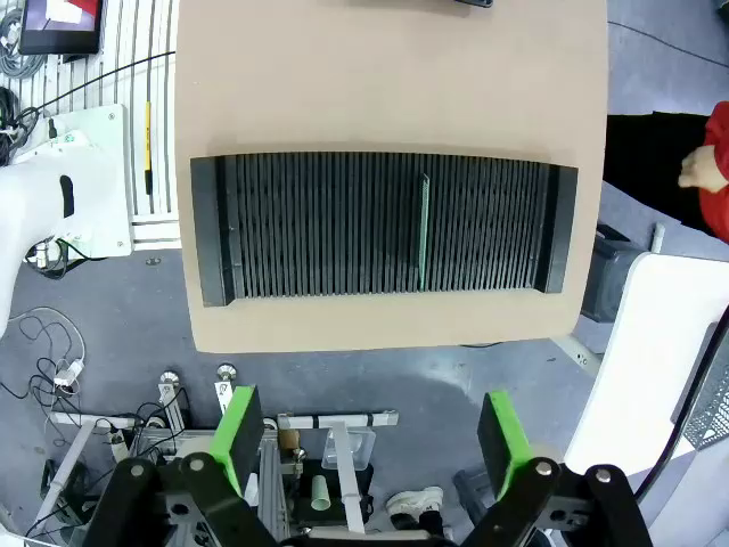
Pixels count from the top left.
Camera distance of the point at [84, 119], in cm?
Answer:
50.3 centimetres.
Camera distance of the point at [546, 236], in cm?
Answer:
51.8 centimetres.
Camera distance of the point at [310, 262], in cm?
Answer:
49.9 centimetres.
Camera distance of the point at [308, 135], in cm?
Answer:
46.3 centimetres.
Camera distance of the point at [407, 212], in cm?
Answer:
49.3 centimetres.
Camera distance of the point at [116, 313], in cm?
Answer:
141.3 centimetres.
